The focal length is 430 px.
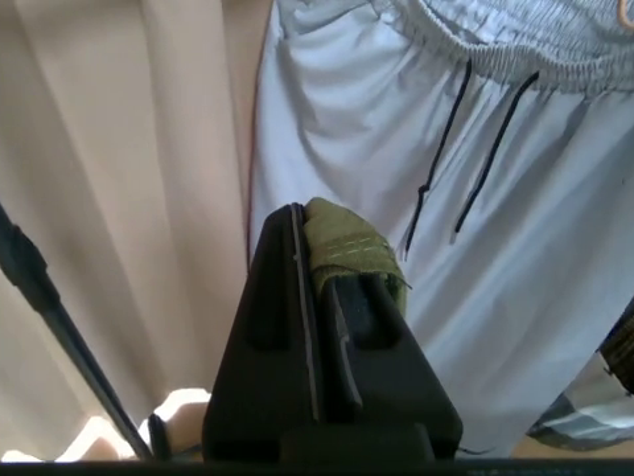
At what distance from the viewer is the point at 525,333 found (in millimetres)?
517

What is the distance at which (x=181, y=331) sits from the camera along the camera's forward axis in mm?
882

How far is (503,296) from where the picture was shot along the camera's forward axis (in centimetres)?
52.5

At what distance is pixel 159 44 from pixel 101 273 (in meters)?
0.409

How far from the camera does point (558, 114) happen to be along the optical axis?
38.5 centimetres

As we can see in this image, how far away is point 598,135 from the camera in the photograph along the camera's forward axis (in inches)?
14.85

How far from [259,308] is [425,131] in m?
0.395

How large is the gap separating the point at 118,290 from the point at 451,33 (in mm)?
641

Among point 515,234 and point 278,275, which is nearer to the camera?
point 278,275

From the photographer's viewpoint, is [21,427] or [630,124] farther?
[21,427]

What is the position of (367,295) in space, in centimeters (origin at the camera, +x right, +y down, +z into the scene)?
(1.1, 1.3, 10.3)

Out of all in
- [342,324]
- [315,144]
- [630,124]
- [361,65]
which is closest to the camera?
[342,324]

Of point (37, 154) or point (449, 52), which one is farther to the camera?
point (37, 154)

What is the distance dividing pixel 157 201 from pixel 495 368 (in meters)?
0.512

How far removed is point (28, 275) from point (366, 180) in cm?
37.2

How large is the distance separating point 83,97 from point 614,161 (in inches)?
21.26

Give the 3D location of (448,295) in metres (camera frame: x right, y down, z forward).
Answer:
(0.163, 0.072, 0.567)

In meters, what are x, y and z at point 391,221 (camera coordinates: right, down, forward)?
(0.088, -0.020, 0.541)

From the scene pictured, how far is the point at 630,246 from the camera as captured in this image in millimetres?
402

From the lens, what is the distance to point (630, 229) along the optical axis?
396mm

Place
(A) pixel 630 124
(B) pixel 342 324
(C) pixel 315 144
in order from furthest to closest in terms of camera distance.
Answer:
(C) pixel 315 144, (A) pixel 630 124, (B) pixel 342 324

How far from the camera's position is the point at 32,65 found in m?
0.441

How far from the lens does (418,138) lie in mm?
460
